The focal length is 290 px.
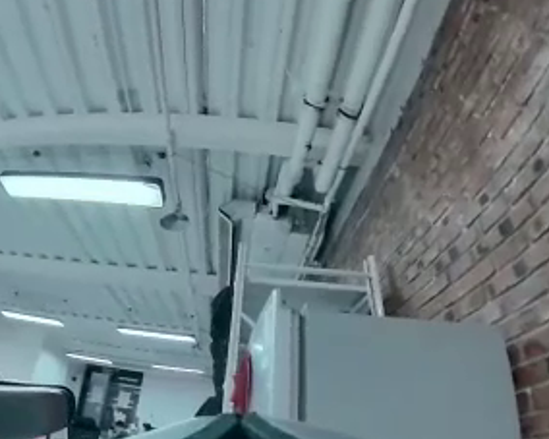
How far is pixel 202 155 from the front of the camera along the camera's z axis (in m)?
2.015

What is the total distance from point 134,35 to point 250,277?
1.433 meters

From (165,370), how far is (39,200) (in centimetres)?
354.3

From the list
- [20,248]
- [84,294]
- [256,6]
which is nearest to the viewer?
[256,6]

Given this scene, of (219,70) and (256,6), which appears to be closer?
(256,6)

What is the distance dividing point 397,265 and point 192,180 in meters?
1.571

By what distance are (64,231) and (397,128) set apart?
302.1 cm

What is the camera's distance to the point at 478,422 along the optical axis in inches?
16.50

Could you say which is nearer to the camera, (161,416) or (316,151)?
(316,151)

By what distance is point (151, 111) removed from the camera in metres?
1.723

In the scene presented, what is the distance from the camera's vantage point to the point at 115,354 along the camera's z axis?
394.6 centimetres

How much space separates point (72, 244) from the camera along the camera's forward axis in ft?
8.924

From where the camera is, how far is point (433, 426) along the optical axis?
406mm

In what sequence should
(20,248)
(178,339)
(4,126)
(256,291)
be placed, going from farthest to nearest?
(178,339) → (20,248) → (4,126) → (256,291)

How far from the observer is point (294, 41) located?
1457 millimetres

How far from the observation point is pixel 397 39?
1.028 metres

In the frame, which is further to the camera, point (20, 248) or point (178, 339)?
point (178, 339)

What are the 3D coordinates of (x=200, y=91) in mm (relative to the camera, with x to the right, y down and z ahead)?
(-424, -770, 1668)

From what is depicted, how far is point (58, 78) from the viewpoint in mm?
1509

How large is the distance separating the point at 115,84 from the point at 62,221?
1.649 m

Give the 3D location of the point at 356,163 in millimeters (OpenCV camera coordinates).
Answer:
(493, -342, 1762)

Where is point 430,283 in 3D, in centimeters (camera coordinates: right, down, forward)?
(55.6, 21.0, 96.7)

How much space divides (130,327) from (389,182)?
3882 mm
